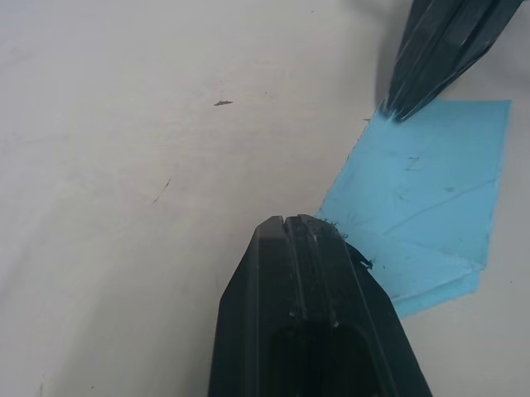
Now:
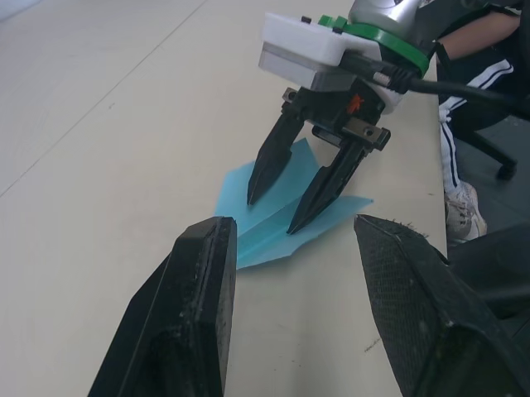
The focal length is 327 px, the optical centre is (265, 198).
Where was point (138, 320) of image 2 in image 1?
on the gripper
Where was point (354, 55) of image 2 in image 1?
moved
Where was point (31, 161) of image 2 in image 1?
out of view
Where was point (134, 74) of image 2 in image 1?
out of view
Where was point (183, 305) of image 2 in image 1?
on the gripper
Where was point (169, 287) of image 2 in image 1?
on the gripper
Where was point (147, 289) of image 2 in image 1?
on the gripper
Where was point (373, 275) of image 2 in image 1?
on the gripper
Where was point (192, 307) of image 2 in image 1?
on the gripper
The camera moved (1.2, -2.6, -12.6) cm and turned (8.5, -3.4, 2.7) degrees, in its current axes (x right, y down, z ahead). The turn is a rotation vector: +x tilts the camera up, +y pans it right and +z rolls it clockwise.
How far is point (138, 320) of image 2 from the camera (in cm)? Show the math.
Same point in image 1: it moves with the camera, so can't triangulate
Depth ≈ 6.0 cm
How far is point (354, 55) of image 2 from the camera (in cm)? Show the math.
Same point in image 1: it moved, so can't triangulate
Depth ≈ 14.2 cm
